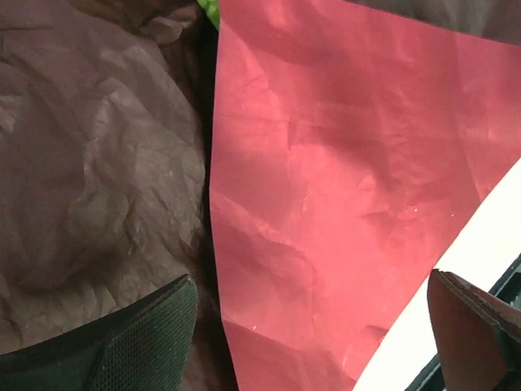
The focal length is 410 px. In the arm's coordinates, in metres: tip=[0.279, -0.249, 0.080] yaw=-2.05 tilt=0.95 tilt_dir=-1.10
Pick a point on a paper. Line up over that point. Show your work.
Paper: pixel (382, 110)
Going straight down, the gripper lands at: (252, 260)
Gap right in the image ≈ 0.070 m
Gap up in the image ≈ 0.070 m
Image right, in the arm's axes = (cos(yaw), sin(yaw)) = (cos(-2.05), sin(-2.05)) = (-0.461, -0.887)
Image up, in the arm's axes = (-sin(yaw), cos(yaw)) = (0.887, -0.461)
Move = gap right × image right + gap up × image up = 0.070 × (-0.461, -0.887) + 0.070 × (0.887, -0.461) = (0.030, -0.094) m
Goal = tip + move = (0.279, -0.249) + (0.030, -0.094) = (0.309, -0.343) m
Distance to move = √(0.030² + (-0.094)²) = 0.099 m
Lined up before the move (within 0.02 m)? 0.099 ≥ 0.02, so no
